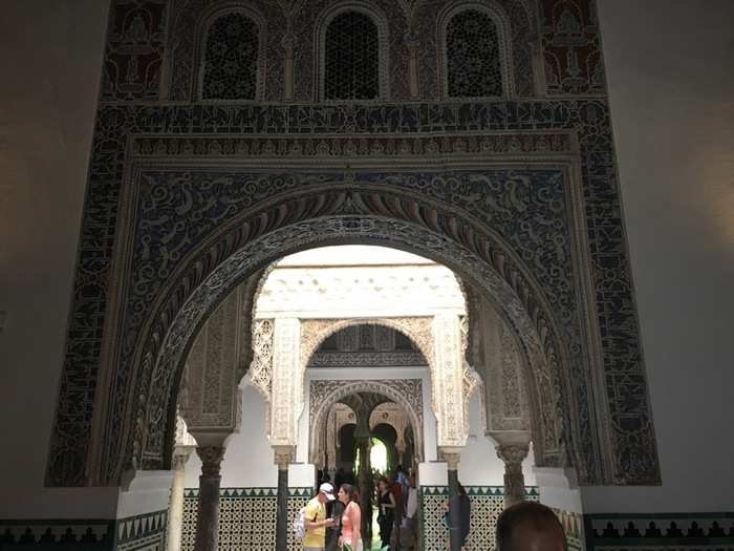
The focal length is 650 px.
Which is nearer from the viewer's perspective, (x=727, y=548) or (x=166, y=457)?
(x=727, y=548)

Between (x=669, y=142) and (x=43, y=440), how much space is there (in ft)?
9.55

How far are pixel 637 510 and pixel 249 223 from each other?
1.97m

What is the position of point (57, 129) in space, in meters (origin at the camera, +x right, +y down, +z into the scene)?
(-1.40, -0.66, 2.92)

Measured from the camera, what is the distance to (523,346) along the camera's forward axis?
3.13 meters

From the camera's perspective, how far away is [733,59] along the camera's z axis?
295 centimetres

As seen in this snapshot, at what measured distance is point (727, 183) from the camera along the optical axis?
2.78m

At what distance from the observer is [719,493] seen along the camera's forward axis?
2.49 meters

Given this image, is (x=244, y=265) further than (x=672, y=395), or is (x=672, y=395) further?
(x=244, y=265)

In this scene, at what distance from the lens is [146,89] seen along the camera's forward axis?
10.1ft

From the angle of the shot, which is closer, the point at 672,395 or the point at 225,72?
the point at 672,395

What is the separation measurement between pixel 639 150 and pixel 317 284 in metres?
4.90

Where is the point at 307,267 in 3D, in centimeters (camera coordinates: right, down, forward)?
(-68, -10, 739)

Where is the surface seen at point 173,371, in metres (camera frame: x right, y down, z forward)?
(-0.91, 0.45, 3.04)

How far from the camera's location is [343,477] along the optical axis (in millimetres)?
12180

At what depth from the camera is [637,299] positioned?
2.72m

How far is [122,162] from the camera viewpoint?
295 centimetres

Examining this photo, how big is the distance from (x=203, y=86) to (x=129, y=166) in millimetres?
541

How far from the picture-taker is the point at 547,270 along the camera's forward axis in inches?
111

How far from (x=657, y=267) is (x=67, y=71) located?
2782mm

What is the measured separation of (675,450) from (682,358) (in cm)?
37
